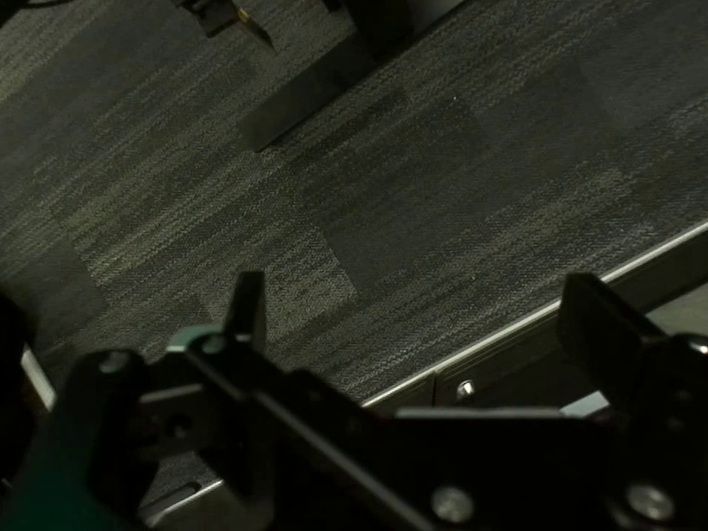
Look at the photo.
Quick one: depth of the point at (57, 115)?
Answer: Approx. 1.30 metres
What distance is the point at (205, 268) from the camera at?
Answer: Approx. 1.26 metres
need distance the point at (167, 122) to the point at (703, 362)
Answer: Approx. 1.29 metres
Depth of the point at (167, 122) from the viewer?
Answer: Approx. 1.25 metres
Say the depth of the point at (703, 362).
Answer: Approx. 0.11 metres
